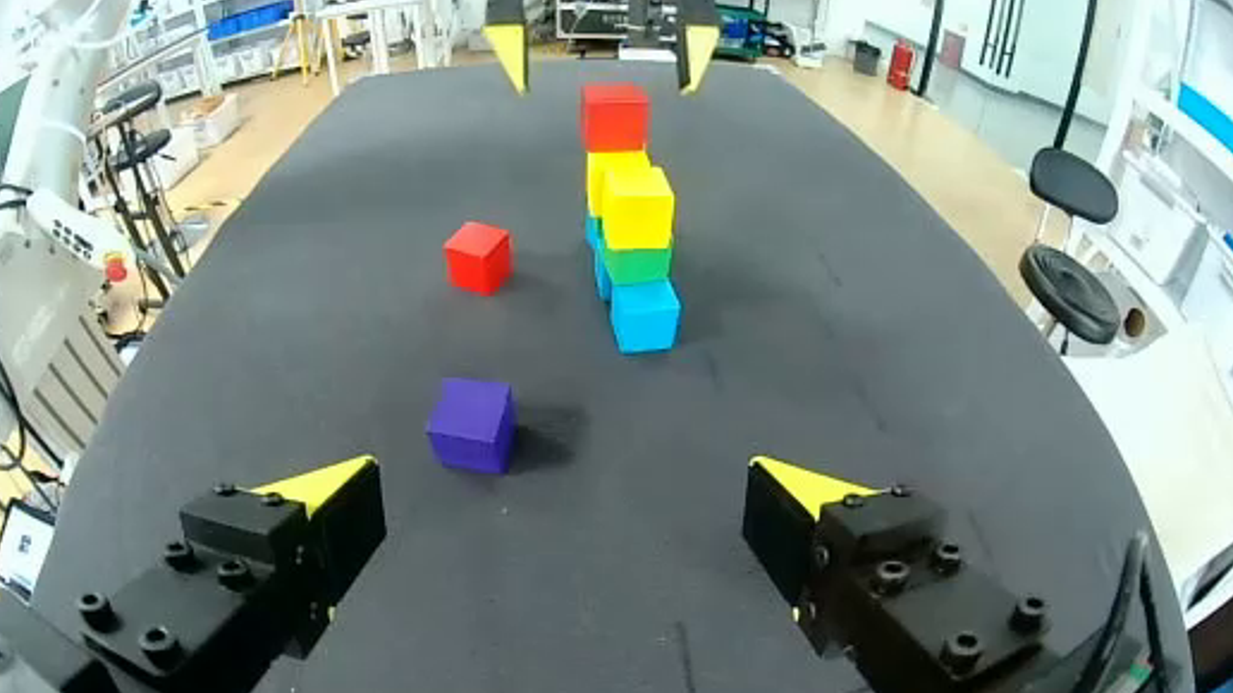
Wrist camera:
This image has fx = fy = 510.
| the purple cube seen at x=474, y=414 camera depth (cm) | 20 |
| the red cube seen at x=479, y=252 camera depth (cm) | 29 |
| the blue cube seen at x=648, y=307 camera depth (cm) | 26 |
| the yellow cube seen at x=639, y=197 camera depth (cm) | 23 |
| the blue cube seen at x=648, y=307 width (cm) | 3 |
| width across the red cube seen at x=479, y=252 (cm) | 4 |
